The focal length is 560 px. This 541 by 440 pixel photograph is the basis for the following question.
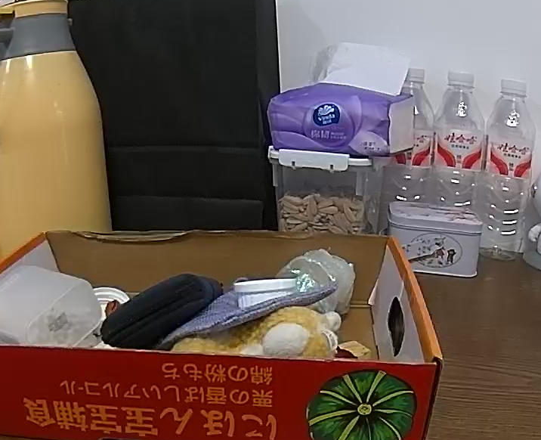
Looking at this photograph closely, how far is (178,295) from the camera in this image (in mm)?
331

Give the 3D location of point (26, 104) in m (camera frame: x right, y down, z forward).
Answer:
(-0.243, -0.130, 0.533)

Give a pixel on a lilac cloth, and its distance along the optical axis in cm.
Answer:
[225,317], 32.2 cm

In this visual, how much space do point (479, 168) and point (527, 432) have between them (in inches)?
15.42

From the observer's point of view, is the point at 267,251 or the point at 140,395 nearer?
the point at 140,395

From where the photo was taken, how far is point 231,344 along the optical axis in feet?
1.020

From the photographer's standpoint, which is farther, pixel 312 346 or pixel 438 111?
pixel 438 111

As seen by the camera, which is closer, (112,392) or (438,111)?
(112,392)

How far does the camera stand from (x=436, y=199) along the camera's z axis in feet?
2.204

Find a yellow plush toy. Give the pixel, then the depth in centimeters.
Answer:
[275, 336], 29.8 centimeters

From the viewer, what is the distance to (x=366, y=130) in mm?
571

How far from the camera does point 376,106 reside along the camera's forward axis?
562mm

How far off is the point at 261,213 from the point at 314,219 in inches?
2.60

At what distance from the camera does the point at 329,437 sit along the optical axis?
0.948 ft

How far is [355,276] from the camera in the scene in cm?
50.1

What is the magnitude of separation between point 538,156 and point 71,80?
0.564 metres

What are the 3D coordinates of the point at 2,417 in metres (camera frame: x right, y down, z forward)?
(-0.168, 0.116, 0.306)

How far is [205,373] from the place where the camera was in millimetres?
282

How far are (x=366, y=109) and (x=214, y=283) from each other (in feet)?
0.945
